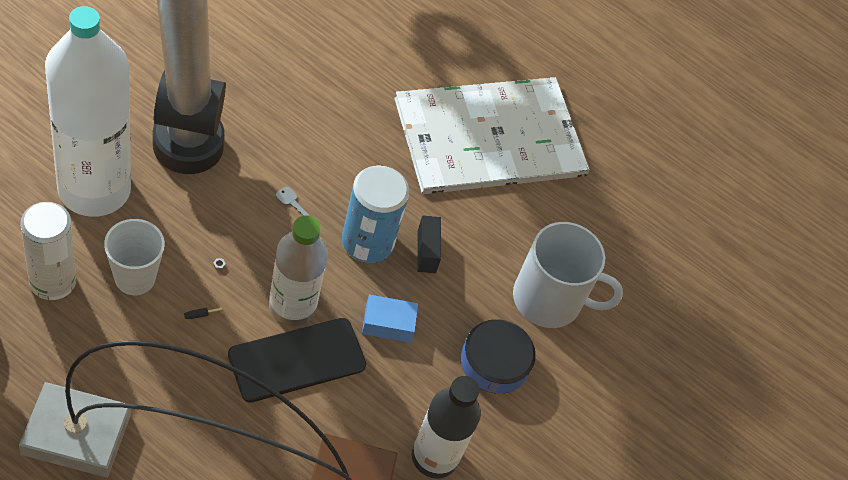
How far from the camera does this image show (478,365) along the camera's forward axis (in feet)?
5.181

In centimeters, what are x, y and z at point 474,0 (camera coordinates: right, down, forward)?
(7.2, -34.0, 193.1)

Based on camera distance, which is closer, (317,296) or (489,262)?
(317,296)

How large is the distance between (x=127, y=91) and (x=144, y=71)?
0.281m

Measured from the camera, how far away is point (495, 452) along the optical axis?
1.563 m

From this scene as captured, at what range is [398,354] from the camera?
1609mm

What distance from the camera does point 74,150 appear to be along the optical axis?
5.007ft

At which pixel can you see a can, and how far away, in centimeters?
(498,356), 159.0 centimeters

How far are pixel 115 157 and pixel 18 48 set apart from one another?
0.982ft

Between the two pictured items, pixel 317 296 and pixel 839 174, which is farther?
pixel 839 174

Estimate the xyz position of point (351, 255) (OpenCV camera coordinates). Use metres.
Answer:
(-0.089, 0.019, 1.663)

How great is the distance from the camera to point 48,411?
1.466 metres

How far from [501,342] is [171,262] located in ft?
1.327

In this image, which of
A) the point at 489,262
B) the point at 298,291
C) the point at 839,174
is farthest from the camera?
the point at 839,174

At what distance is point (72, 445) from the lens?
57.10 inches

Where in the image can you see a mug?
[565, 263]

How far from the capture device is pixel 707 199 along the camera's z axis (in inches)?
71.34

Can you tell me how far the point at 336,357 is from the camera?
5.195 ft

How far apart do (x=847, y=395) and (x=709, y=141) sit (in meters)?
0.398
